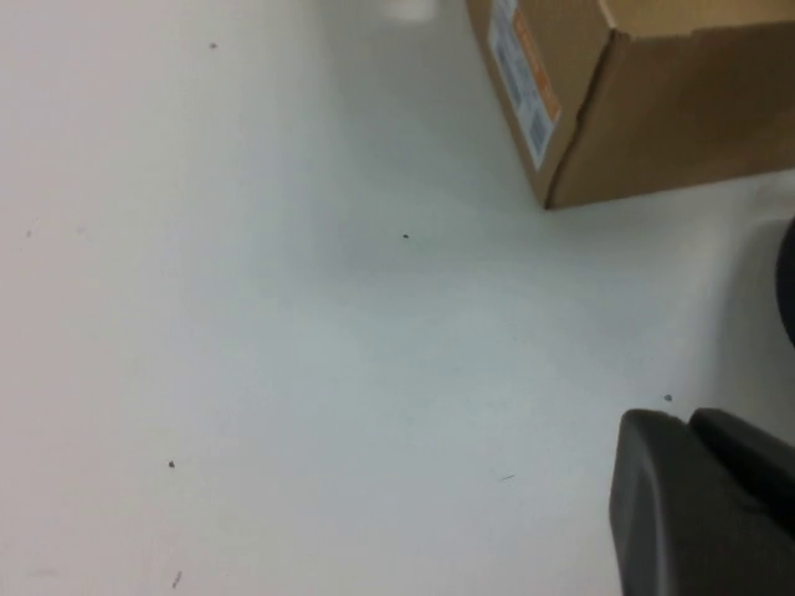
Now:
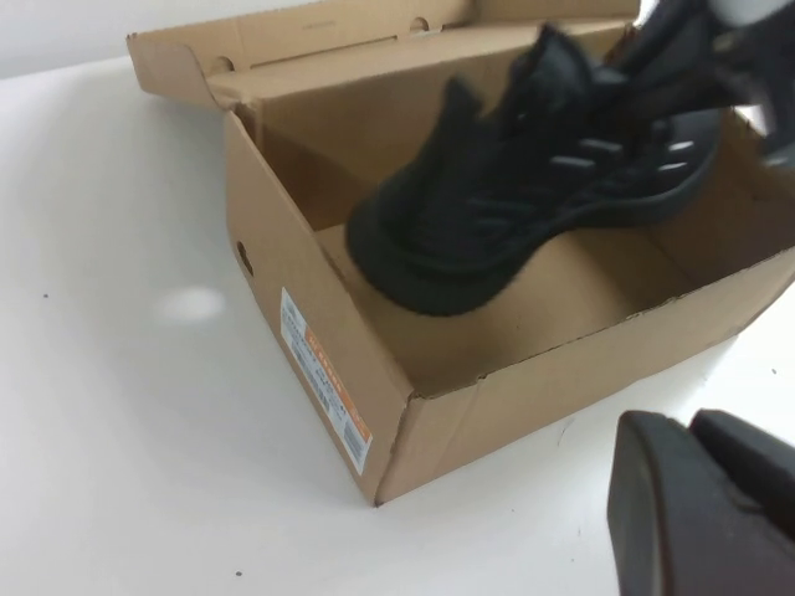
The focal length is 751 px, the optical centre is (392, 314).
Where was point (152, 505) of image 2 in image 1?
[338, 165]
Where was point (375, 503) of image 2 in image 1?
[547, 204]
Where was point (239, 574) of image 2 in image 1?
[405, 235]
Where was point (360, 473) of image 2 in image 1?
[538, 167]
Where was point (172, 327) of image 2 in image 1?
[382, 24]
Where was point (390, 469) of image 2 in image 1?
[572, 148]
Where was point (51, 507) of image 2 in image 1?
[253, 147]
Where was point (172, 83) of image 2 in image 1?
out of view
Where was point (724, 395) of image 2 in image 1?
out of view
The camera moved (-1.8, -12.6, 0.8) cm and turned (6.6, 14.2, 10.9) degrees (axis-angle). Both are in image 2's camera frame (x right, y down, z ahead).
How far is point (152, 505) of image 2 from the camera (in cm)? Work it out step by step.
Same point in image 1: (338, 165)
Lens distortion: small
With the camera's turn undone = (338, 165) rotated by (-6.6, -14.2, -10.9) degrees = (126, 279)
Disparity in y = 279 − 505 = -226 px
Pixels from centre = 279 − 314 = -35 px
Depth = (focal length × move down − pixels from centre × move ahead) ÷ disparity = (751 × (-12.6) − (-35) × 0.8) ÷ (-226) = (-9462.6 − (-28)) ÷ (-226) = -9434.6 ÷ (-226) = 41.7 cm
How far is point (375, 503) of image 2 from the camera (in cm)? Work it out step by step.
Same point in image 1: (547, 204)
Lens distortion: small
With the camera's turn undone = (547, 204) rotated by (-6.6, -14.2, -10.9) degrees = (344, 283)
Disparity in y = 283 − 503 = -220 px
Pixels from centre = 283 − 314 = -31 px
Depth = (focal length × move down − pixels from centre × move ahead) ÷ disparity = (751 × (-12.6) − (-31) × 0.8) ÷ (-220) = (-9462.6 − (-24.8)) ÷ (-220) = -9437.8 ÷ (-220) = 42.9 cm
